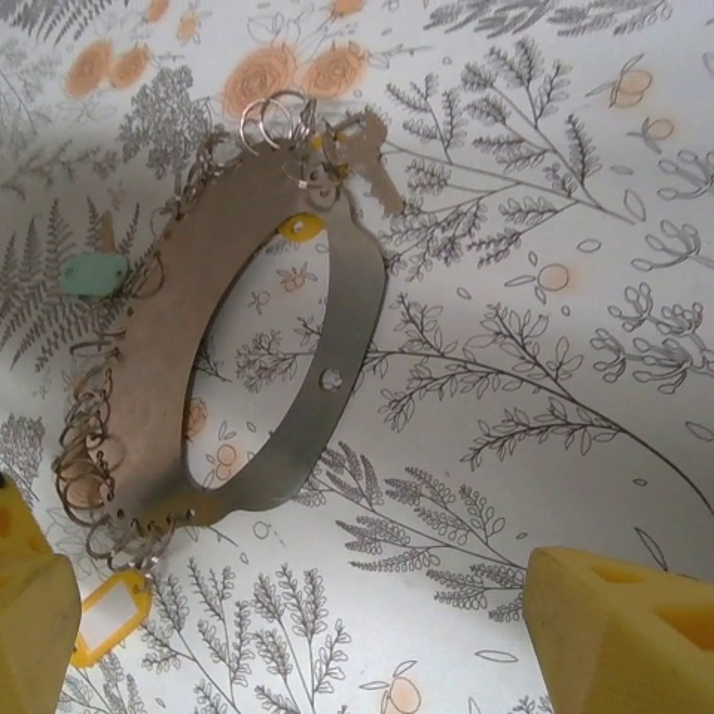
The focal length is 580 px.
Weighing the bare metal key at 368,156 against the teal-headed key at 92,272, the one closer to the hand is the bare metal key.
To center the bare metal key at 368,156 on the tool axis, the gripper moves 2.9 cm right and 4.6 cm up.
